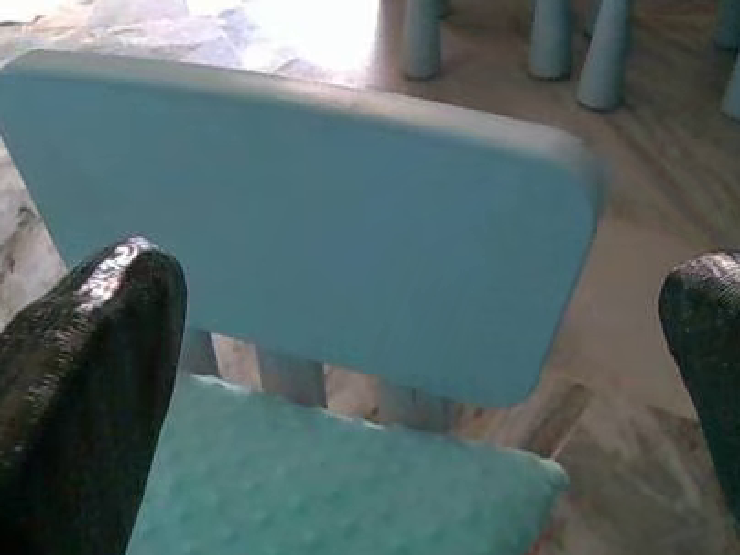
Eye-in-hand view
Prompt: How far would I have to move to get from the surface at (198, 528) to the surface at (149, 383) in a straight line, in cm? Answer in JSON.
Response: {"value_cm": 36.3}

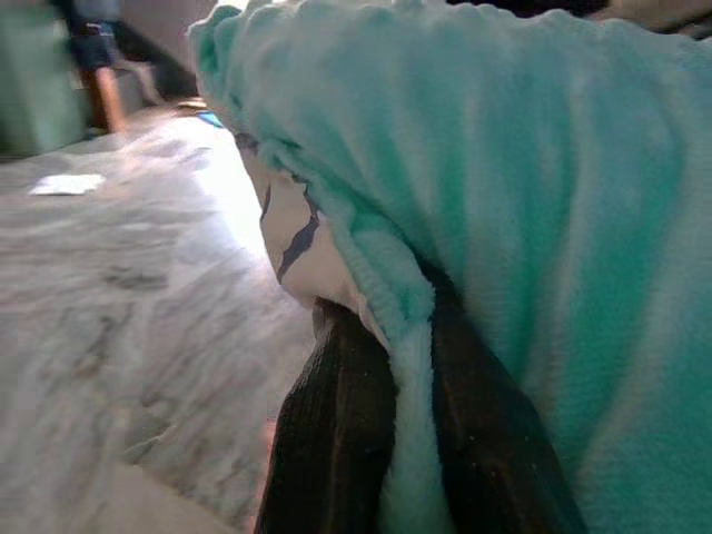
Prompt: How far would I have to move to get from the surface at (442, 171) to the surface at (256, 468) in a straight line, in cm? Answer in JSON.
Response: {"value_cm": 86.3}

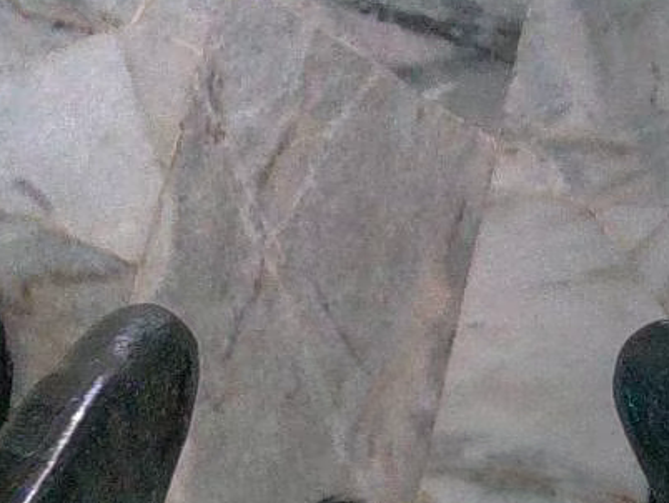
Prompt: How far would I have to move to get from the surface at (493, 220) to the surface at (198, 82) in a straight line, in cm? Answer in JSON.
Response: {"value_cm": 32.8}

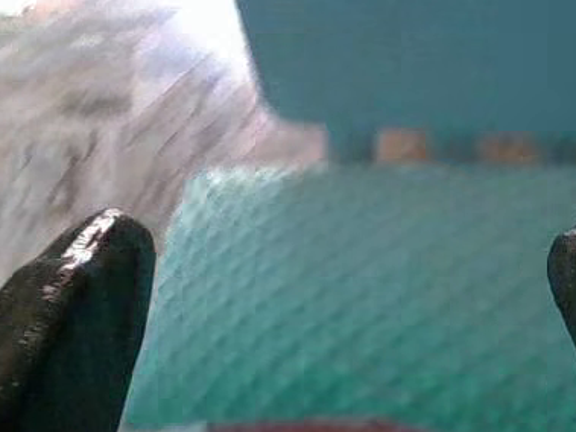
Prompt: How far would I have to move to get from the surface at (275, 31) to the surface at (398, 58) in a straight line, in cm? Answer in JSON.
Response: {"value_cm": 10.5}

